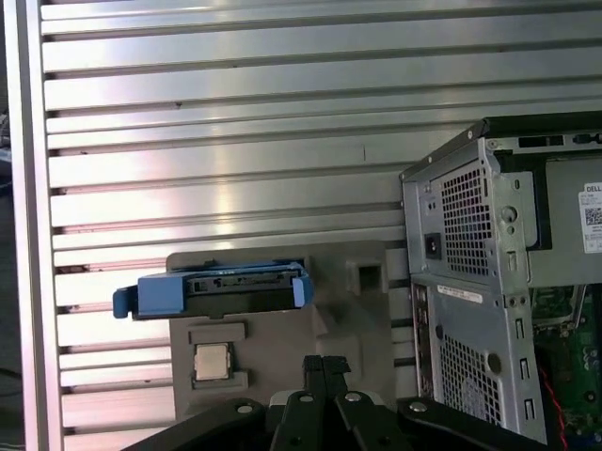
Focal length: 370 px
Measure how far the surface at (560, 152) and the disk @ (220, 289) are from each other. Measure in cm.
21.7 cm

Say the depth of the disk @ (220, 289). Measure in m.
0.221 m

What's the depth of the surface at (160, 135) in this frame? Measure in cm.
38.3 cm

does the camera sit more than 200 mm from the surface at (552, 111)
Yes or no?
Yes

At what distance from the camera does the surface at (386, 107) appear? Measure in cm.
38.8 cm

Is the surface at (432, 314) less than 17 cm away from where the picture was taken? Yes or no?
No

